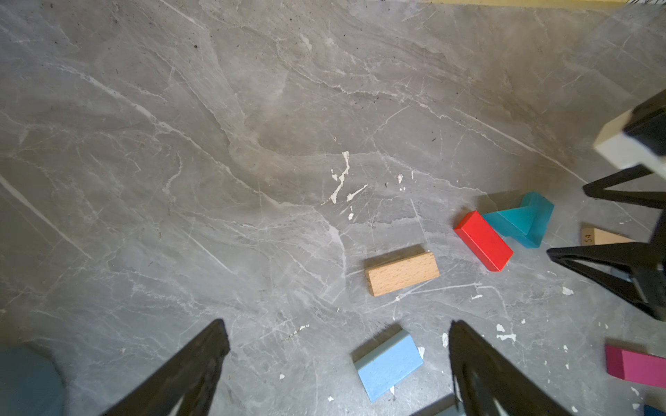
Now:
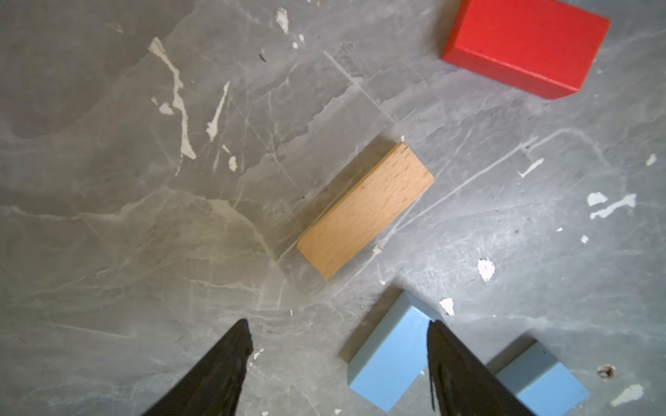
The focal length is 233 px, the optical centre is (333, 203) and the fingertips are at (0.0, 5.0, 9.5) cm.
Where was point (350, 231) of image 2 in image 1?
[396, 278]
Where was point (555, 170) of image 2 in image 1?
[486, 304]
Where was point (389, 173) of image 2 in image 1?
[422, 261]
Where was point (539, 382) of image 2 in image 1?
out of view
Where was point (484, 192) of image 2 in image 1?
[455, 296]
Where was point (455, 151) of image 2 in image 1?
[448, 270]
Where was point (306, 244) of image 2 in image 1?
[372, 272]
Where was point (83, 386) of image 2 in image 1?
[171, 287]
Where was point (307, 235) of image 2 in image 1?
[373, 269]
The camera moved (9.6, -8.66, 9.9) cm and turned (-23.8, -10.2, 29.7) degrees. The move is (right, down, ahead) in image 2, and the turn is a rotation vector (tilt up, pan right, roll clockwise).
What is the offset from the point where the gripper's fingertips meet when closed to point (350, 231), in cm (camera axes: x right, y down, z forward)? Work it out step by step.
Match in image 1: (396, 278)
Lens distortion: small
Corrected for the turn = (396, 278) rotated by (23.8, 10.2, -29.7) degrees = (447, 130)
Parallax in y = 130 − 231 = -101 px
Pixels from centre = 130 − 203 = -73 px
Depth = (focal length × move down − pixels from centre × move ahead) ÷ parallax = (233 × (-8.66) − (-73) × 9.9) ÷ (-101) = (-2017.78 − (-722.7)) ÷ (-101) = -1295.08 ÷ (-101) = 12.8 cm
Right of the camera ≈ 0.9 cm
Down from the camera ≈ 1.4 cm
Offset = (right, down, depth) − fingertips = (0.9, 1.4, 12.8) − (0.0, 5.0, 9.5) = (0.9, -3.6, 3.3) cm
Between the fingers? no
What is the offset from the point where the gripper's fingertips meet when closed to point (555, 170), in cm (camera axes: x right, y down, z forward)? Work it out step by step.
Match in image 1: (486, 304)
Lens distortion: small, but non-square pixels can throw off triangulation
Estimated depth ≈ 12.4 cm
Right of the camera ≈ 11.9 cm
Down from the camera ≈ -1.6 cm
Offset = (right, down, depth) − fingertips = (11.9, -1.6, 12.4) − (0.0, 5.0, 9.5) = (11.9, -6.6, 2.9) cm
Between the fingers? no
